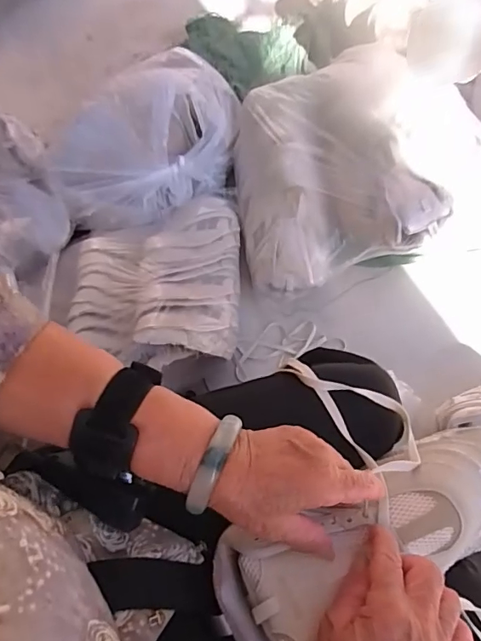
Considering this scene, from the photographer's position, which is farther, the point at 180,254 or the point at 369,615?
the point at 180,254

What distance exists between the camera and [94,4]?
1379mm

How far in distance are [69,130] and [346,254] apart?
1.594 feet

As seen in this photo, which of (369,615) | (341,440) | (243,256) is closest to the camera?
(369,615)

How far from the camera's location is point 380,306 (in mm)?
902

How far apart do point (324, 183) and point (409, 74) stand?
0.279 meters

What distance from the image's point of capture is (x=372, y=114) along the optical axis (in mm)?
850

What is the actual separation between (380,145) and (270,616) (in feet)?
2.357

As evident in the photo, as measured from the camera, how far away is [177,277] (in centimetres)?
80.1

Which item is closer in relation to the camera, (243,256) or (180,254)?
(180,254)

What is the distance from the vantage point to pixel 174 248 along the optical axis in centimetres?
81.8

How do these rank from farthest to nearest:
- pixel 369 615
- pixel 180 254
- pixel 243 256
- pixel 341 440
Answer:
pixel 243 256 > pixel 180 254 > pixel 341 440 > pixel 369 615

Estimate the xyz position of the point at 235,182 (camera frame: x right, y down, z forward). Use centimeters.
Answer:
(0.3, -23.9, 98.2)

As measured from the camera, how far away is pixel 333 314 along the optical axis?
2.996ft

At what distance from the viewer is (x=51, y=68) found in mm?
1383

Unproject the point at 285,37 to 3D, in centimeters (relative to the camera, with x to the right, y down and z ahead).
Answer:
(11.4, -58.2, 117.4)

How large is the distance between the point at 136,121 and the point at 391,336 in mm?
549

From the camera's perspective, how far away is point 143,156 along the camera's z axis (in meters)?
0.871

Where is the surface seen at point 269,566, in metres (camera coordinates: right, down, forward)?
(0.022, 0.177, 0.312)

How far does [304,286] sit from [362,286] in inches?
5.67

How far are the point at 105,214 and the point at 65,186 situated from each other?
76 millimetres

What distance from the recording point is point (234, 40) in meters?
1.183
